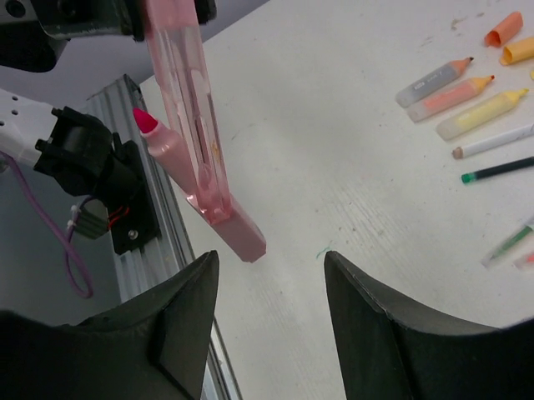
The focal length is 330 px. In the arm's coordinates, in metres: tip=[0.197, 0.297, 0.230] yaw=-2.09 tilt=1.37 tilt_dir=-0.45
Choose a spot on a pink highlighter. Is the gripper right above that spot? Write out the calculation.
Pink highlighter: pixel (168, 18)
Spot straight below the gripper: (341, 317)
Error right in the image ≈ 0.005 m (measured in the arm's xy plane; from this camera angle, the point appears left of the landing spot)
Error up in the image ≈ 0.025 m
Image right, in the arm's axes = (cos(yaw), sin(yaw)) = (cos(-2.09), sin(-2.09)) = (-0.496, -0.868)
Image up, in the arm's axes = (-sin(yaw), cos(yaw)) = (0.868, -0.496)
Move = error right × image right + error up × image up = 0.005 × (-0.496, -0.868) + 0.025 × (0.868, -0.496) = (0.019, -0.017) m
Target = tip + move = (0.197, 0.297) + (0.019, -0.017) = (0.216, 0.280) m
Distance to move = √(0.019² + (-0.017)²) = 0.025 m
Lined up (within 0.02 m)? 0.025 ≥ 0.02, so no
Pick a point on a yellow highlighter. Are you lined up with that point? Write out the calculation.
Yellow highlighter: pixel (503, 102)
Spot straight below the gripper: (341, 317)
Error right in the image ≈ 0.204 m
Error up in the image ≈ 0.219 m
Image right, in the arm's axes = (cos(yaw), sin(yaw)) = (cos(-2.09), sin(-2.09)) = (-0.496, -0.868)
Image up, in the arm's axes = (-sin(yaw), cos(yaw)) = (0.868, -0.496)
Move = error right × image right + error up × image up = 0.204 × (-0.496, -0.868) + 0.219 × (0.868, -0.496) = (0.089, -0.286) m
Target = tip + move = (0.197, 0.297) + (0.089, -0.286) = (0.286, 0.011) m
Distance to move = √(0.089² + (-0.286)²) = 0.300 m
Lined up (within 0.02 m)? 0.300 ≥ 0.02, so no
